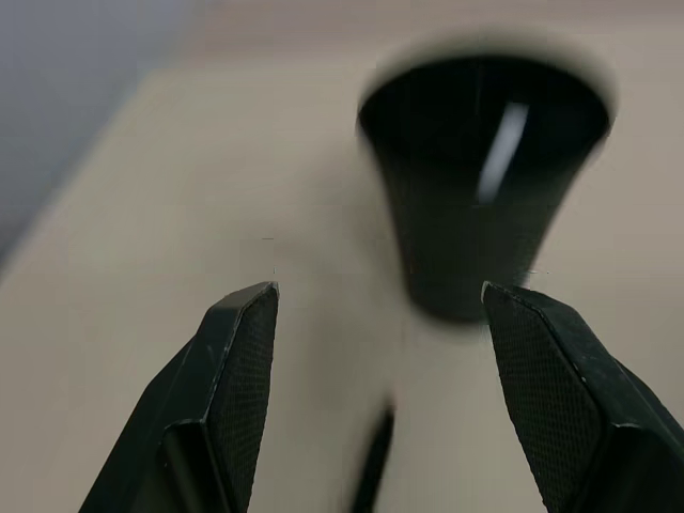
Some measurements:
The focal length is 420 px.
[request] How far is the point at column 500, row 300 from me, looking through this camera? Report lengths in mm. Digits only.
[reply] 94
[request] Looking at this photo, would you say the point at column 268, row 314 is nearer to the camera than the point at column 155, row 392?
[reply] No.
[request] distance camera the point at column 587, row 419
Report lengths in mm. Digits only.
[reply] 61
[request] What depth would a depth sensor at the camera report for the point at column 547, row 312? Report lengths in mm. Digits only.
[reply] 76
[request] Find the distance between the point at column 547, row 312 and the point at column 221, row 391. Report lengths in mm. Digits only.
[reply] 58
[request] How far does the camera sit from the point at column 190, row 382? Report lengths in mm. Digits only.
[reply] 63
